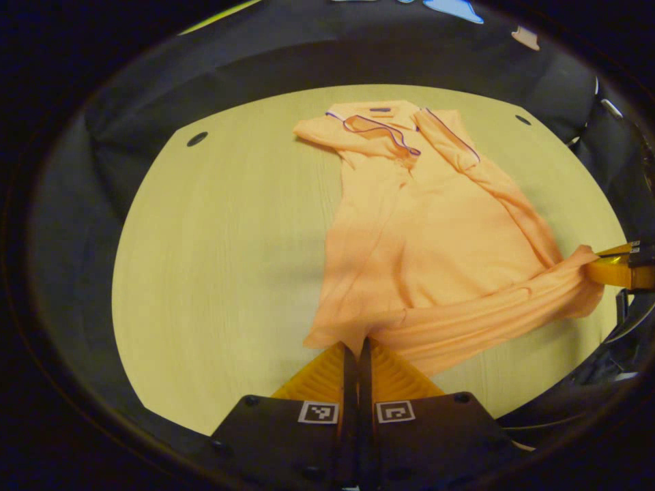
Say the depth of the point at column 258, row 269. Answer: Depth: 22.4 cm.
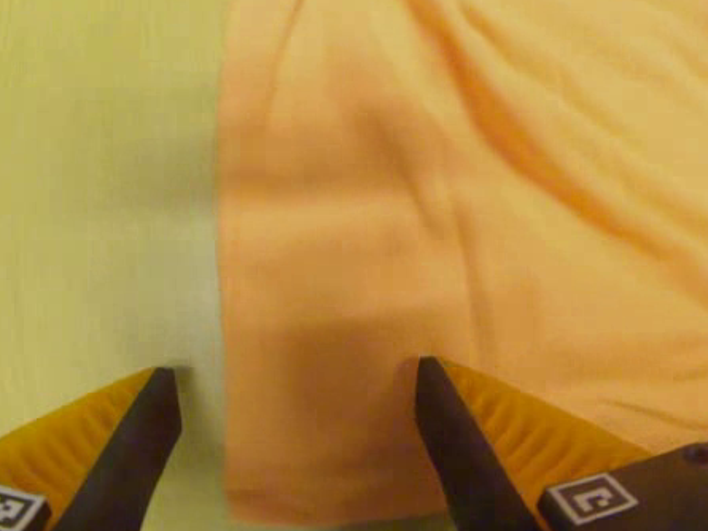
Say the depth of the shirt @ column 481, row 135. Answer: Depth: 16.8 cm.
